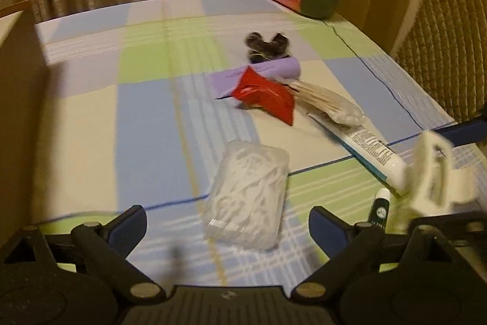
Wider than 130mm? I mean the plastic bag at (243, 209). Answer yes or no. no
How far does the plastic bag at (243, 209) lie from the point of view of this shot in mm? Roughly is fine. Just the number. 207
